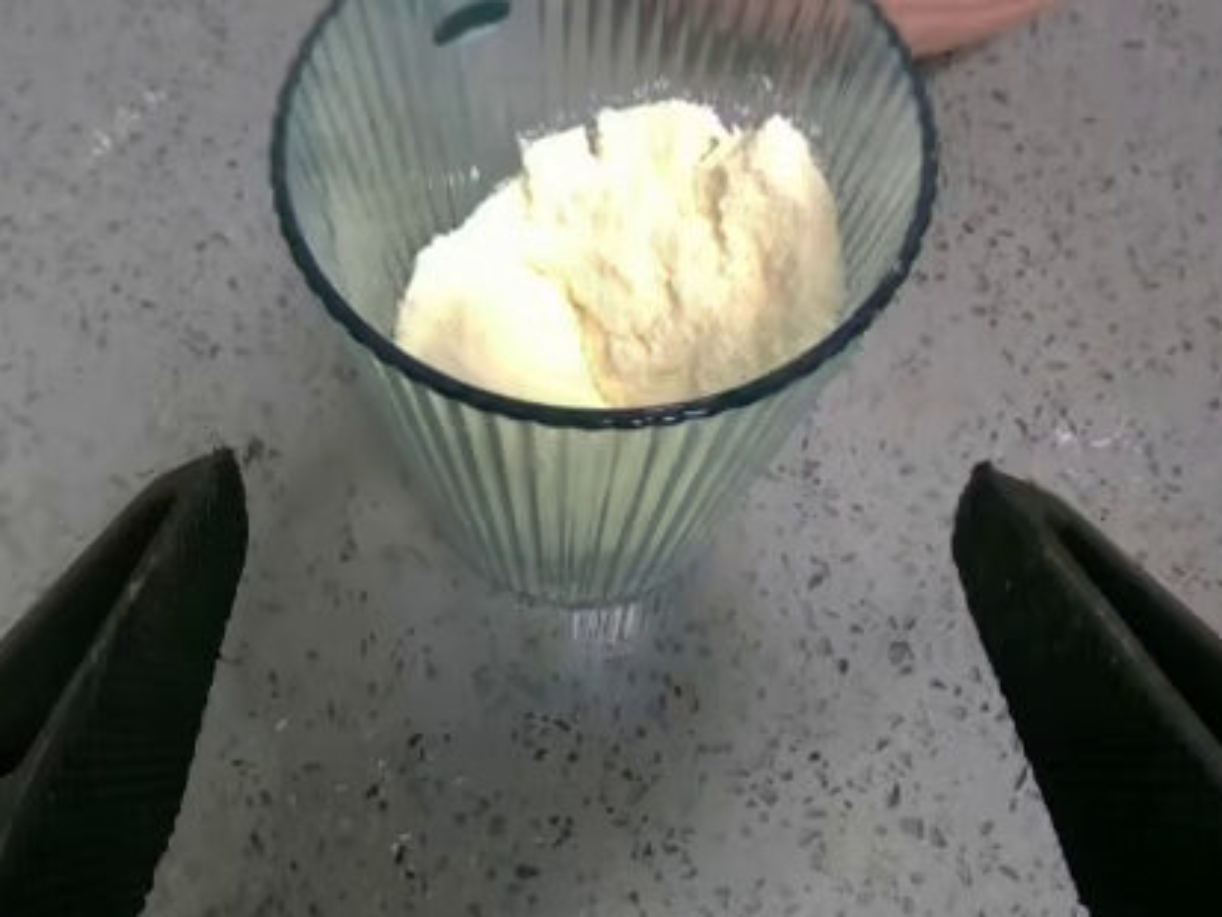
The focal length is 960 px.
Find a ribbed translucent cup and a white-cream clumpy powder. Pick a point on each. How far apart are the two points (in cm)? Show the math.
Ribbed translucent cup: pixel (581, 492), depth ≈ 12.7 cm
White-cream clumpy powder: pixel (628, 285), depth ≈ 16.2 cm
Gap across the image ≈ 3.8 cm
Depth gap = 16.2 - 12.7 = 3.5 cm
Distance = sqrt(gap across the image^2 + depth gap^2) = sqrt(3.8^2 + 3.5^2) = 5.2 cm
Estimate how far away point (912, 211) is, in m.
0.115
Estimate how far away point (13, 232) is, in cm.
24.8
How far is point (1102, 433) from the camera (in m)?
0.219
